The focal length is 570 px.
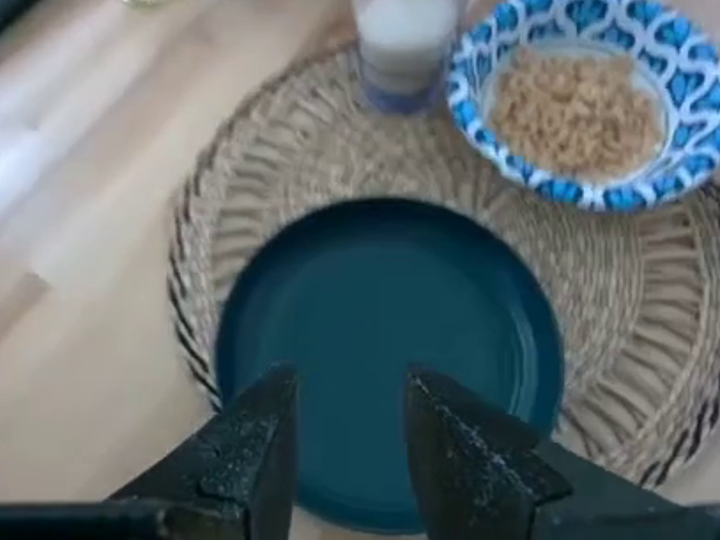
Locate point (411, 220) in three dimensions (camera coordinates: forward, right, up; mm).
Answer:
(372, 32, 31)

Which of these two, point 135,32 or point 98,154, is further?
point 135,32

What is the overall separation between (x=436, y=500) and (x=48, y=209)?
40.1cm

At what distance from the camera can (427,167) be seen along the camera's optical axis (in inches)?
16.53

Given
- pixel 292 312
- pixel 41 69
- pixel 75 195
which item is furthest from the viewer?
pixel 41 69

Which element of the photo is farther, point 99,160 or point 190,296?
point 99,160

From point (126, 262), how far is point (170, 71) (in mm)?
172

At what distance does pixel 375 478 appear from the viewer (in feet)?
1.035

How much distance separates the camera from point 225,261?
0.383m

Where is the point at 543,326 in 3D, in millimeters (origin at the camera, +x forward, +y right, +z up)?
(342, 105, -33)

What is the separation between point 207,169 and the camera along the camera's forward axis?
414 mm

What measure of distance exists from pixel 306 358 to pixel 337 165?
14.9 centimetres

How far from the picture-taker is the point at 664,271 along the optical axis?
1.290 ft

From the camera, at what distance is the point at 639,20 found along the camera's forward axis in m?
0.429

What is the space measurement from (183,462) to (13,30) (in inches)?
21.38

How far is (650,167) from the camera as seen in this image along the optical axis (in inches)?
16.26

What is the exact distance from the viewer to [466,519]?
7.6 centimetres

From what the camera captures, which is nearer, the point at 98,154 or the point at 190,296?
the point at 190,296

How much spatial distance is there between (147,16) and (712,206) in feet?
1.505

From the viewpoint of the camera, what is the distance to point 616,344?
0.371m

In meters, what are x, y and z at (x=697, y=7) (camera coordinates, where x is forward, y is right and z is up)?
(0.498, 0.272, 0.212)

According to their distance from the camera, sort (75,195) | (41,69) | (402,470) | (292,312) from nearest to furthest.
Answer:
(402,470)
(292,312)
(75,195)
(41,69)

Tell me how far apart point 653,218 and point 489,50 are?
163mm
